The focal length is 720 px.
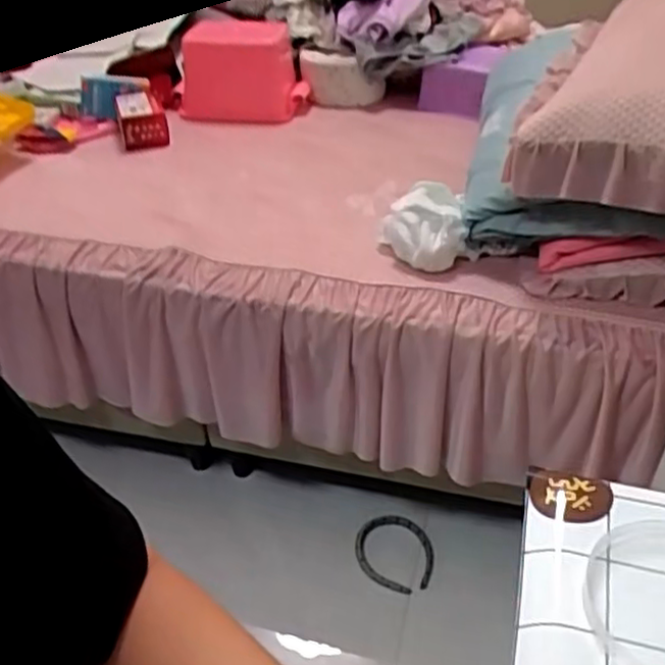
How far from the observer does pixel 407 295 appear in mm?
1047

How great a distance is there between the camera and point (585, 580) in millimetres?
405

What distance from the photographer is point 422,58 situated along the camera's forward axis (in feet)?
5.119

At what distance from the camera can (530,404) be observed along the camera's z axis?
105.3cm

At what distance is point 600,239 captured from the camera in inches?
39.39

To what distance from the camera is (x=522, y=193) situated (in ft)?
3.313

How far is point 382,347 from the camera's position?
105.8 centimetres

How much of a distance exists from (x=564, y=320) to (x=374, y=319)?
26.0 cm

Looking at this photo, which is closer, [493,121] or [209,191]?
[493,121]

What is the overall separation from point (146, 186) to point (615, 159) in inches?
34.85

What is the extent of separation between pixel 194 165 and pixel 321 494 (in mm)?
698

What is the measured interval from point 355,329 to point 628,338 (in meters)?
0.374

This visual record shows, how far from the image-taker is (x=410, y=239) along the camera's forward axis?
108.3 cm

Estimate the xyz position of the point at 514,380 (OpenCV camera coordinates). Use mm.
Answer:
(257, 68, 1018)

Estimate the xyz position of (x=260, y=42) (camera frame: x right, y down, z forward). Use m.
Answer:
(-0.152, -0.613, 1.532)

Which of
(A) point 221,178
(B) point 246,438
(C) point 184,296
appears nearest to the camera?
(C) point 184,296

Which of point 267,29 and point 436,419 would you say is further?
point 267,29

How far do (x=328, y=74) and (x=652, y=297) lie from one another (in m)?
0.851

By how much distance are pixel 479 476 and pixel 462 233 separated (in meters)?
0.383

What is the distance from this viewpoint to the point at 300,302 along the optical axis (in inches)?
41.17

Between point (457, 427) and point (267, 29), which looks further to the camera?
point (267, 29)

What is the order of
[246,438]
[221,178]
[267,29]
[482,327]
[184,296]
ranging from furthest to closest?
[267,29]
[221,178]
[246,438]
[184,296]
[482,327]

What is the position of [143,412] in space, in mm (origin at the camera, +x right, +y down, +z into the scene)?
(-333, 141, 1264)
